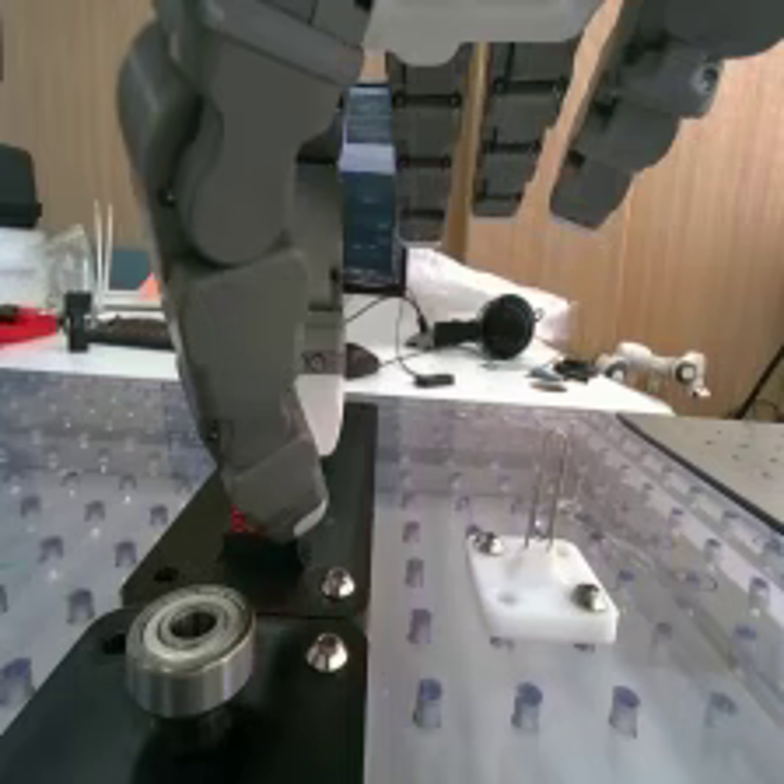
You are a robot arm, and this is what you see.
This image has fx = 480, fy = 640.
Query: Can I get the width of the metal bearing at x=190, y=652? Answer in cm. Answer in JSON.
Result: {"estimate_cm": 2.2}
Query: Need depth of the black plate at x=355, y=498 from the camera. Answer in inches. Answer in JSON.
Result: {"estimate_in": 7.4}
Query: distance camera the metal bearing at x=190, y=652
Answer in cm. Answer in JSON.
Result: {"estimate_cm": 8.9}
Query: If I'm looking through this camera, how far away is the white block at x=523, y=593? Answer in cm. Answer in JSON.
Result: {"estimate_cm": 14.4}
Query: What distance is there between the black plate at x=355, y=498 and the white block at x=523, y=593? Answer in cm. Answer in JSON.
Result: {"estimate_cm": 7.2}
